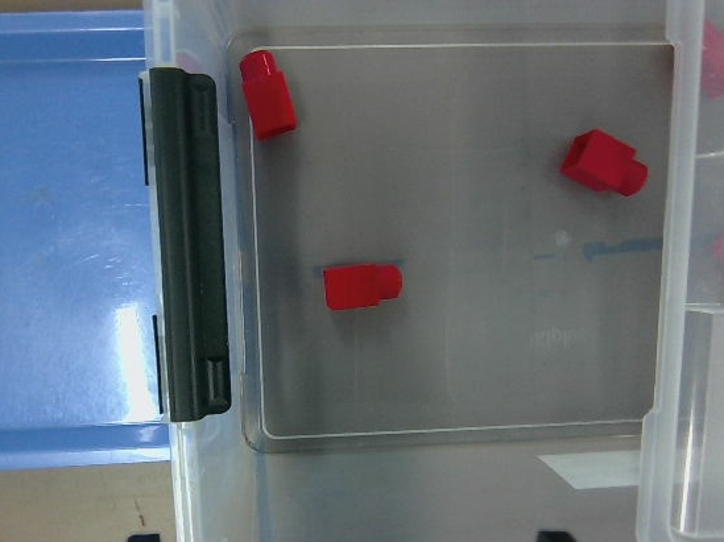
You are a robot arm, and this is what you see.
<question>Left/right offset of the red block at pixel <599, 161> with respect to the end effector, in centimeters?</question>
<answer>Right: 20.9 cm.</answer>
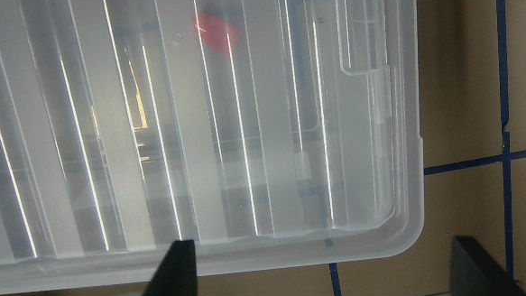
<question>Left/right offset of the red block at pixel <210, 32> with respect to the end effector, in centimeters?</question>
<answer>Left: 8.8 cm.</answer>
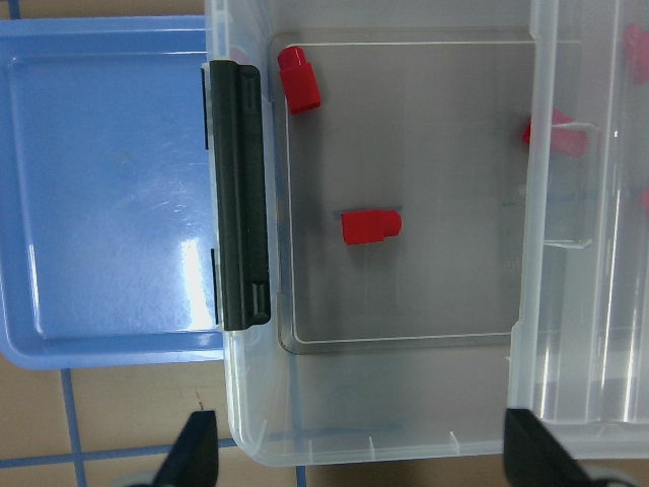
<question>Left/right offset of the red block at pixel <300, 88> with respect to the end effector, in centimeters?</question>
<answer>Left: 3.7 cm.</answer>
